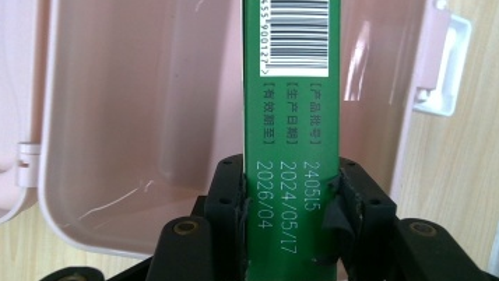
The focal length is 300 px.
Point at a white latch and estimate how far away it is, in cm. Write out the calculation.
Pixel: (28, 150)
Opposite edges: (26, 187), (29, 145)
Size in pixels = √((29 − 26)² + (187 − 145)²) = 42 px
Real size ≈ 1.9 cm
Distance = focal length × real size ÷ size in pixels = 300 × 1.9 ÷ 42 = 13.6 cm
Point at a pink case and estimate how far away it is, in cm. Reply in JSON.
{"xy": [125, 63], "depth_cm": 19.5}
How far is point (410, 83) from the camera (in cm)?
12.5
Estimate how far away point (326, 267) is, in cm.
9.2
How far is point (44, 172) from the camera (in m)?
0.135
